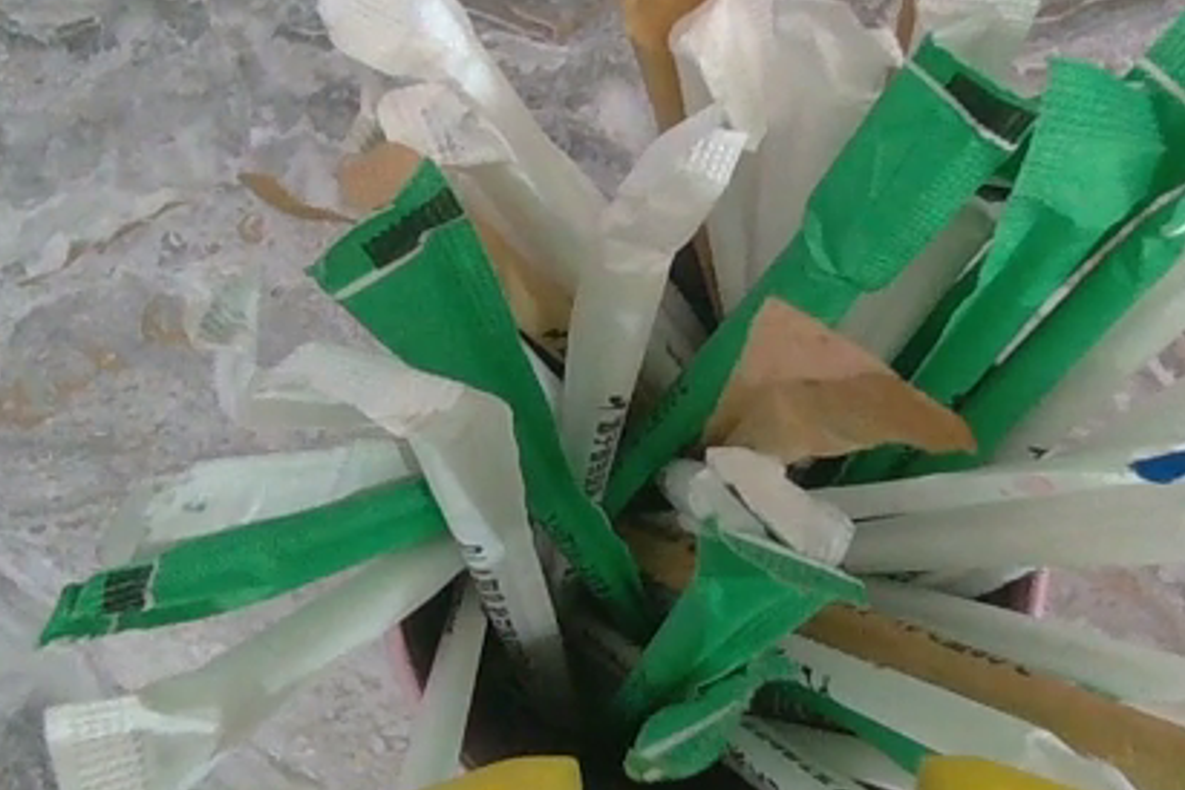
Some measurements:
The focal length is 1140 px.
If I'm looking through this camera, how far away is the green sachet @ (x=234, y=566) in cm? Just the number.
11.2
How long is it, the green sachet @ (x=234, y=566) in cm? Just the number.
3.9
